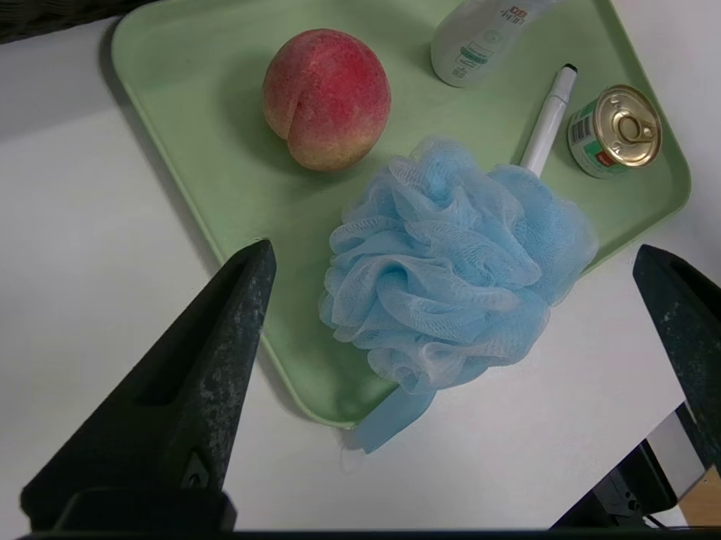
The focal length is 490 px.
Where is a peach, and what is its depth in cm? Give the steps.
Position in the image: (324, 83)
Edges: (286, 43), (368, 151)
Span in pixels = √((368 - 286)² + (151 - 43)²) = 136 px
Actual span ≈ 6.8 cm
Distance from the camera = focal length · actual span / span in pixels = 490 · 6.8 / 136 = 24.5 cm
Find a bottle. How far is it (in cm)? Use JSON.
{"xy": [478, 32], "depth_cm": 29.5}
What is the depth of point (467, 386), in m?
0.325
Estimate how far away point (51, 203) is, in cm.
25.0
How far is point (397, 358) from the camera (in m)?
0.229
